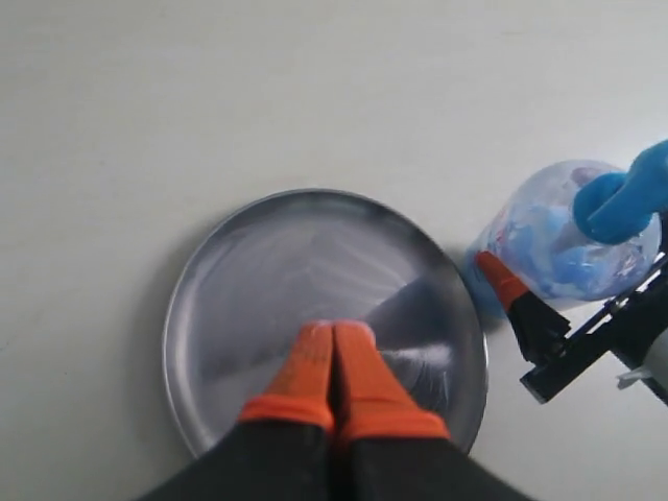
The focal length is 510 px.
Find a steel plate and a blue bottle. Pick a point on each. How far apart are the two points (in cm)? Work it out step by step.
Steel plate: at (300, 256), depth: about 43.9 cm
Blue bottle: at (578, 230), depth: about 28.9 cm
Difference in the image plane: about 16.7 cm
Depth difference = 43.9 - 28.9 = 15.0 cm
Total distance = sqrt(difference in the image plane^2 + depth difference^2) = sqrt(16.7^2 + 15.0^2) = 22.4 cm
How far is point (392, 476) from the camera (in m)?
0.064
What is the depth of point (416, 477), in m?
0.064
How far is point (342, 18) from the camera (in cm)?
57.4
